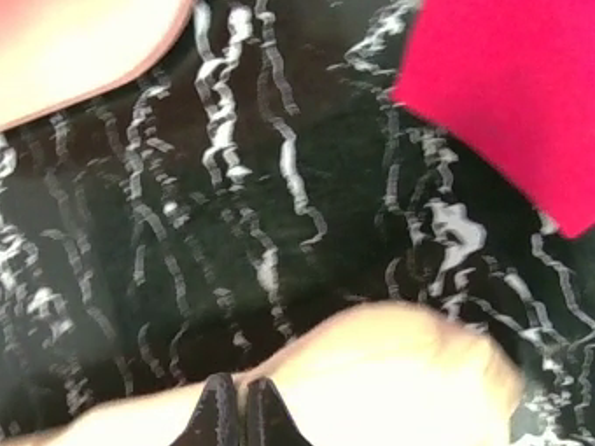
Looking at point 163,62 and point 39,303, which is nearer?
point 163,62

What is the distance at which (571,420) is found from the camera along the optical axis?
1.330 feet

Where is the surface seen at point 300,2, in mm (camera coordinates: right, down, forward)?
(1, -137, 447)

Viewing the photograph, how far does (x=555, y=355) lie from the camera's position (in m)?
0.407

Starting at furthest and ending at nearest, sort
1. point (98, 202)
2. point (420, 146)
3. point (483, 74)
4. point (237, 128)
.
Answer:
point (98, 202) → point (237, 128) → point (420, 146) → point (483, 74)

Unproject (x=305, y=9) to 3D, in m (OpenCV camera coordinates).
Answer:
(0.004, -0.132, 0.446)

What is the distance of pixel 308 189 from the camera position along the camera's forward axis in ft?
1.478

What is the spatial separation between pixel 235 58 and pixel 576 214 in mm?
235

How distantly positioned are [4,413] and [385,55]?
1.337 feet

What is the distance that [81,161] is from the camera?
50.4cm

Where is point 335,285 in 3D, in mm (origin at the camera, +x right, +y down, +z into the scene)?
(24, 41, 447)

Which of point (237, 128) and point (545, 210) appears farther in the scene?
point (237, 128)

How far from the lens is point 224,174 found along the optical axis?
0.469 metres

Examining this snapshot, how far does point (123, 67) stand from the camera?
1.512ft

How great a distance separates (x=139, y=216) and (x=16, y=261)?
0.119 metres

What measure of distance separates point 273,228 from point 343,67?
0.362 ft

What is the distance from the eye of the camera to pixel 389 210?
435mm

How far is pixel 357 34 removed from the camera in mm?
437

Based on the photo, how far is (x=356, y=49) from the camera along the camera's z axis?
437 mm

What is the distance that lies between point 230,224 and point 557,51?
228 mm

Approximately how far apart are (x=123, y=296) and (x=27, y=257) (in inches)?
3.59

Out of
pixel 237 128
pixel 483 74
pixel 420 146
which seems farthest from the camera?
pixel 237 128
